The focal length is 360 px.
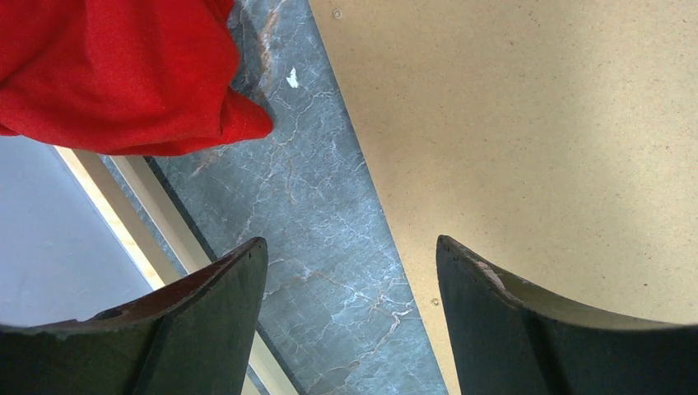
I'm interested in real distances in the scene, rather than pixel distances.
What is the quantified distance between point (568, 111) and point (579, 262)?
0.083 metres

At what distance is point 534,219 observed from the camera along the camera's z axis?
0.190 metres

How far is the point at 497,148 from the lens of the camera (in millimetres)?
183

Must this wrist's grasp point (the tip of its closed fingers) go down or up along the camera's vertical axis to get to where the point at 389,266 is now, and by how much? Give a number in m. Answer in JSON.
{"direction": "down", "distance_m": 0.025}

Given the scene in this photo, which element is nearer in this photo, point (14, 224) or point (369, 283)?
point (369, 283)

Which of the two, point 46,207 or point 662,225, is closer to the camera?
point 662,225

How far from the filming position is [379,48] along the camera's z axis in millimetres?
180

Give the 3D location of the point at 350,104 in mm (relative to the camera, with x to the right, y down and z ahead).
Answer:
(-2, -51, 193)

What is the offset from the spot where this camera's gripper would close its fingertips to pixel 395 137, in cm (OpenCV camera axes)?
(2.4, -5.2, 4.5)

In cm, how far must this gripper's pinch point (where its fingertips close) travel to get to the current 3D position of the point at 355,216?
7.2

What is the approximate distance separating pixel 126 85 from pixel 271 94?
0.073m

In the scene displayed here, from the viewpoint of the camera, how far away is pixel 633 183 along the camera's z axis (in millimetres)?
172

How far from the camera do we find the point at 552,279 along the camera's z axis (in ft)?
0.652

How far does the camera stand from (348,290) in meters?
0.242

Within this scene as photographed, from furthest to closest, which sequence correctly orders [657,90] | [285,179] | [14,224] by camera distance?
1. [14,224]
2. [285,179]
3. [657,90]

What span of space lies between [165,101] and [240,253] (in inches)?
3.81

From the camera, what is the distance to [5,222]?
0.263m

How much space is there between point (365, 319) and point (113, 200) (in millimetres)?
178

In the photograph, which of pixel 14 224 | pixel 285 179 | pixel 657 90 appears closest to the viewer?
pixel 657 90

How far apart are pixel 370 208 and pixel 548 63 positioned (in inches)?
4.66

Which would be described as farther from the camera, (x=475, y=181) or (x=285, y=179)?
(x=285, y=179)

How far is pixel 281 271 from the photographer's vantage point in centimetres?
25.2

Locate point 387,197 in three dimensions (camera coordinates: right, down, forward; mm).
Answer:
(19, -1, 207)

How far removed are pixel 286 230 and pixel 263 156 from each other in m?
0.052

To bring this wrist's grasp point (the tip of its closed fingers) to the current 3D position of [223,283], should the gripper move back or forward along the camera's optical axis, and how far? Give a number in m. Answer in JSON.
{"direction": "back", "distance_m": 0.052}

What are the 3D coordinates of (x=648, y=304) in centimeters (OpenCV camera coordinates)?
(15.9, 5.8, 19.1)

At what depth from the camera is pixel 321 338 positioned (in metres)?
0.264
